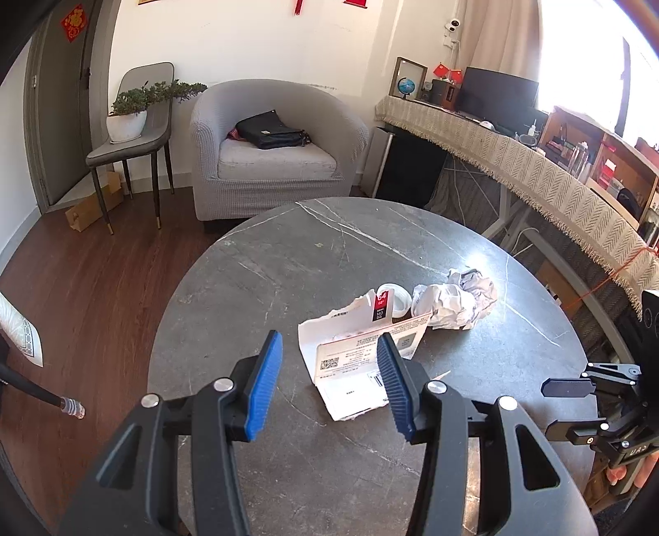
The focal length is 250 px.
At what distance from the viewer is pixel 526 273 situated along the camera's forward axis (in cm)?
30.8

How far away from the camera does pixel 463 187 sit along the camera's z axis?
1379 mm

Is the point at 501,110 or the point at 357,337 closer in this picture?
the point at 357,337

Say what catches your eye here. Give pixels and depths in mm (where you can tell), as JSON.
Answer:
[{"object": "long cloth-covered desk", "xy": [536, 165]}, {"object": "potted plant", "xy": [128, 120]}, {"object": "torn white cardboard package", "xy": [350, 371], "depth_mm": 148}, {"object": "grey armchair", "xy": [272, 149], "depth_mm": 967}, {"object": "round dark marble table", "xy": [284, 264], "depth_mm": 225}]

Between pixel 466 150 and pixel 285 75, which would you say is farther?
pixel 285 75

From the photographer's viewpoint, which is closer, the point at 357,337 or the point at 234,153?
the point at 357,337

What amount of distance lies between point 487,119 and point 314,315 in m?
1.600

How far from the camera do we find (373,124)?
1.454 metres

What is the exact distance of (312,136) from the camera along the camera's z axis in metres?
1.098

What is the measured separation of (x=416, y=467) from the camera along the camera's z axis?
11.2 centimetres

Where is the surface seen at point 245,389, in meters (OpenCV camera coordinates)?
(-0.027, 0.039, 0.075)

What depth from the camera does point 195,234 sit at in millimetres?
1034

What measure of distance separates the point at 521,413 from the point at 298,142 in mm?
1191

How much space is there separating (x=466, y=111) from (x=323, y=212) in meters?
1.591

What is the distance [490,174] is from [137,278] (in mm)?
1440

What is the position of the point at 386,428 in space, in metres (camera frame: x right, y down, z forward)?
(0.037, 0.095, 0.132)

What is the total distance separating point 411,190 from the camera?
155.2cm

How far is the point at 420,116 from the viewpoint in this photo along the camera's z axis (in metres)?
1.082
